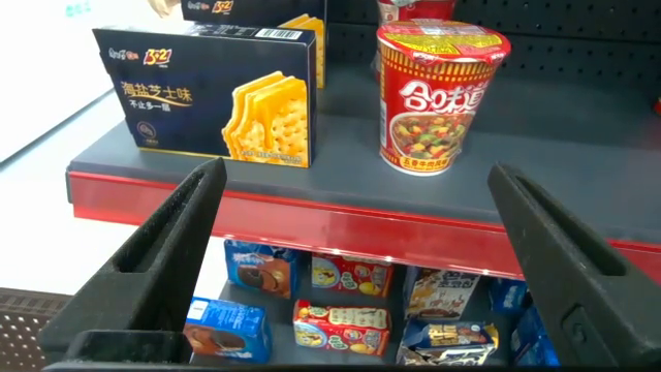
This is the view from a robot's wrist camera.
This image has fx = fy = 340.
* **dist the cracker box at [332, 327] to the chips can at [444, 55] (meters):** 0.51
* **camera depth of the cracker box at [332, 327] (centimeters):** 61
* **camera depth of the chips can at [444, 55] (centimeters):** 25
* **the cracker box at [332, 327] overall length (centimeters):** 17
